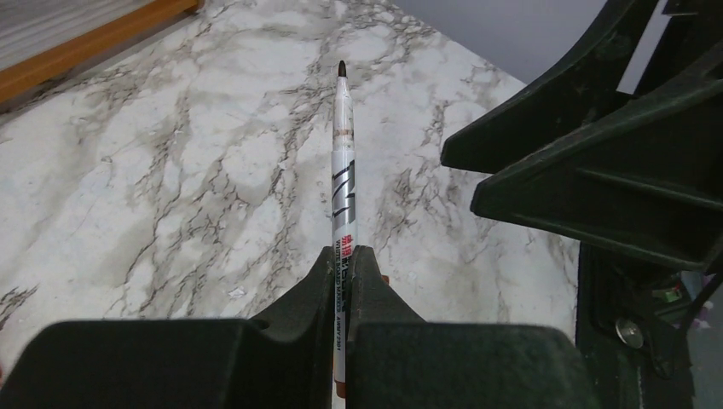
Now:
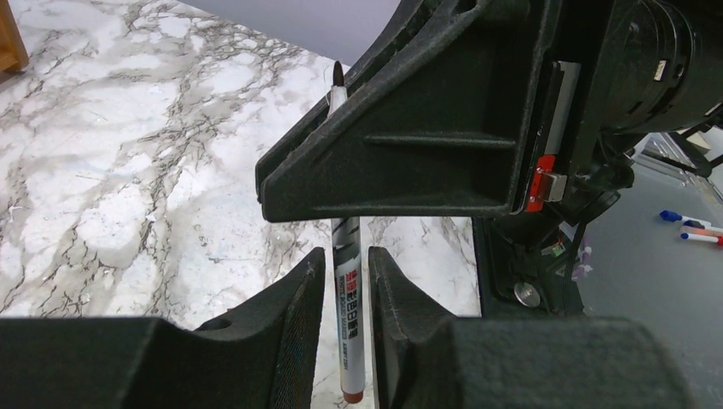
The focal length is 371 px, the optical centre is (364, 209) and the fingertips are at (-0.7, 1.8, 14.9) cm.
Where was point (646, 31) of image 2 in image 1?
out of view
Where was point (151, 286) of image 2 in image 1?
[275, 228]
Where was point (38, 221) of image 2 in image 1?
[194, 147]
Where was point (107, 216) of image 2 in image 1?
[246, 155]
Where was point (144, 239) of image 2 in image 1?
[274, 184]
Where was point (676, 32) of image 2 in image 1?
out of view
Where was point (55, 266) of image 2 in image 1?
[203, 190]
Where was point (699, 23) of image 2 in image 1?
out of view
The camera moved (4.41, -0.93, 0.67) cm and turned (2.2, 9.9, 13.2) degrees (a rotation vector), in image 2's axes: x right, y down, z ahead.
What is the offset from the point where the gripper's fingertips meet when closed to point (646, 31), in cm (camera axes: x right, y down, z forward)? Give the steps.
In image 1: out of view, so can't triangulate
Depth ≈ 13.2 cm
Right of the camera ≈ 10.2 cm
Down from the camera ≈ -6.4 cm
Offset = (right, down, depth) - fingertips = (10.2, -6.4, 13.2) - (-0.7, 1.8, 14.9) = (10.9, -8.2, -1.7) cm
Between the fingers? no
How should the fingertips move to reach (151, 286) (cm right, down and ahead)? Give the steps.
In image 1: (275, 228)
Lens distortion: small
Without the rotation = (275, 228) rotated by (-2.2, -9.9, -13.2) degrees = (213, 272)
Disparity in x = 213 - 151 = 62 px
Pixels from centre = 213 - 364 = -151 px
Depth = (focal length × move right - pixels from centre × move ahead) / disparity = (371 × 4.41 - (-151) × 0.67) / 62 = (1636.11 - (-101.17)) / 62 = 1737.28 / 62 = 28.0 cm
Right of the camera ≈ -16.3 cm
Down from the camera ≈ 5.9 cm
Offset = (right, down, depth) - fingertips = (-16.3, 5.9, 28.0) - (-0.7, 1.8, 14.9) = (-15.6, 4.1, 13.1) cm
Between the fingers? no
